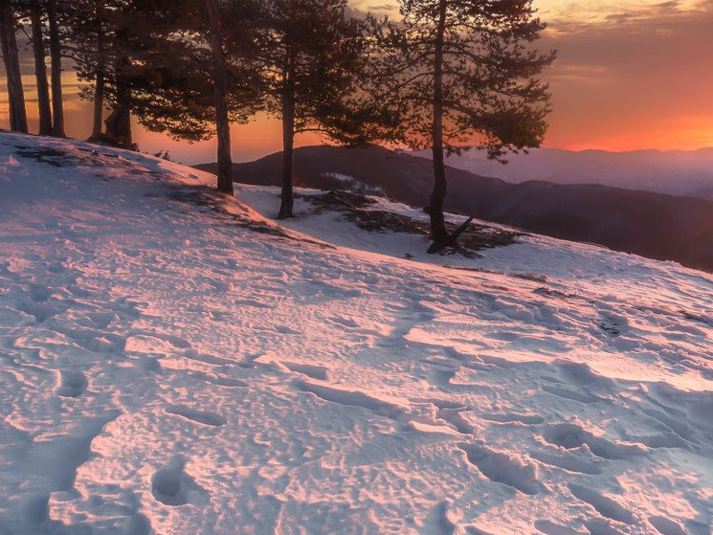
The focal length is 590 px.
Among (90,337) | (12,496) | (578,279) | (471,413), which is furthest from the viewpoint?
(578,279)

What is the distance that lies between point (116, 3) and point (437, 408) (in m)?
17.8

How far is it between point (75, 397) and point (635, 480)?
411 centimetres

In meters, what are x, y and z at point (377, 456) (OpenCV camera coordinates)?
(0.24, 1.31, 4.23)

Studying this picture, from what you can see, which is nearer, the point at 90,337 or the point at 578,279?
the point at 90,337

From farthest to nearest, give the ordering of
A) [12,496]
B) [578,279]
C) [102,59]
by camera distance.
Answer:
[102,59] → [578,279] → [12,496]

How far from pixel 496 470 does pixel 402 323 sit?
10.9ft

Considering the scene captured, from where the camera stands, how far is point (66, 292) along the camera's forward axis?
735cm

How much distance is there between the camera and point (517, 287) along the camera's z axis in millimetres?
10144

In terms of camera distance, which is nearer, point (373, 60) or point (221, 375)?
point (221, 375)

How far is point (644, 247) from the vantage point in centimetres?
3960

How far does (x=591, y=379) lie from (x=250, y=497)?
3482 mm

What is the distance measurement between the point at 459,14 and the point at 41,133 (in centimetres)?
1203

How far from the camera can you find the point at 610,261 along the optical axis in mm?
17601

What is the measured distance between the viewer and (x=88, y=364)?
218 inches

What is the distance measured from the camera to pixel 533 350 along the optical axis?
650 centimetres

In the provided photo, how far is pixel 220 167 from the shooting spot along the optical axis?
16499mm

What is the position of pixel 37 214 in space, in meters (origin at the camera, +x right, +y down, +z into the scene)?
(-4.64, -0.86, 10.52)

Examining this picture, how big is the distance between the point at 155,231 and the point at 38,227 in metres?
1.57

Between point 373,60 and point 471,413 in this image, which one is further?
point 373,60

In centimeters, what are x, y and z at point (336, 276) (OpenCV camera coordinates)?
(-10, 11, 930)

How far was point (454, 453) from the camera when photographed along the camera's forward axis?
4306mm

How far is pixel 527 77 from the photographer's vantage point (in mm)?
16804
